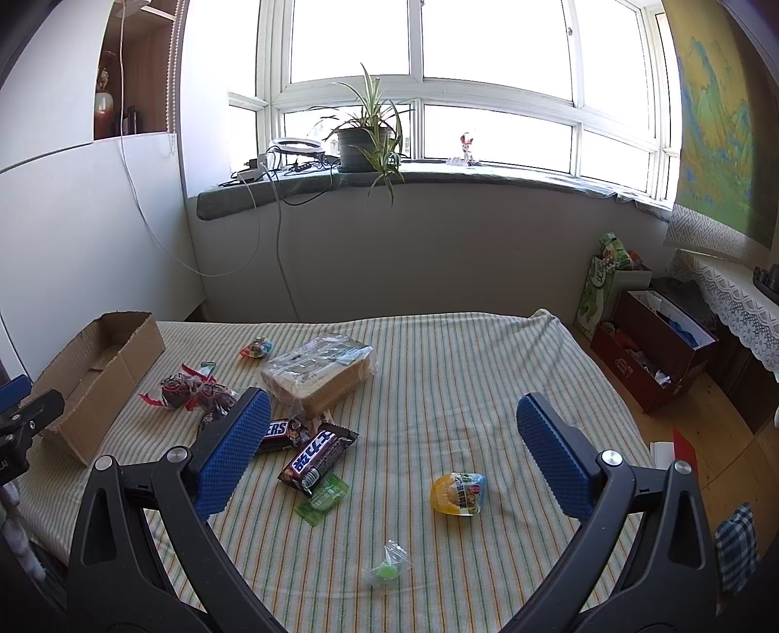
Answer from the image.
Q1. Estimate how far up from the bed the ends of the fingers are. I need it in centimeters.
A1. 13.9

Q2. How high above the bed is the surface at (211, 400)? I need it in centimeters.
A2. 3.0

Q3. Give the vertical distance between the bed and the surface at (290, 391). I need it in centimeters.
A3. 3.4

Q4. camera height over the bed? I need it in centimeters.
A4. 23.5

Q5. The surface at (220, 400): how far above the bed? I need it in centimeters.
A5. 2.9

